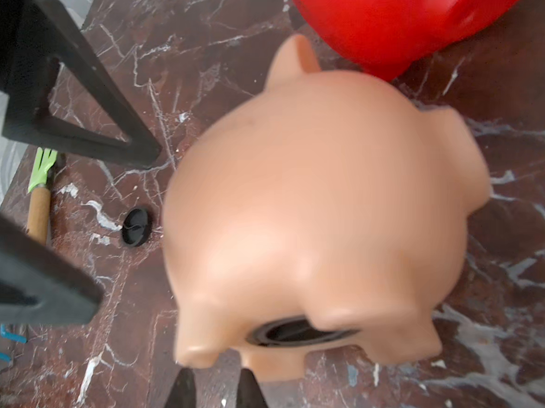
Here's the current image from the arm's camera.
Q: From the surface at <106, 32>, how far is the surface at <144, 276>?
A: About 0.380 metres, straight-line.
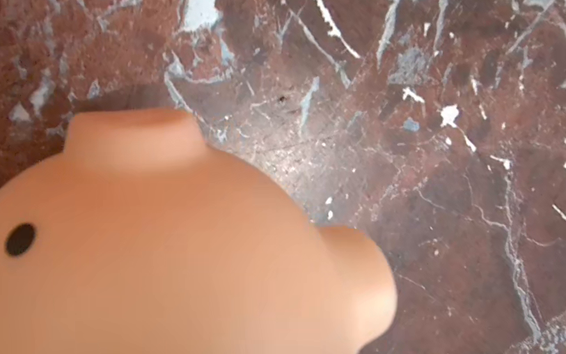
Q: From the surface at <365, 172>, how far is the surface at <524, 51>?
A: About 0.091 metres, straight-line.
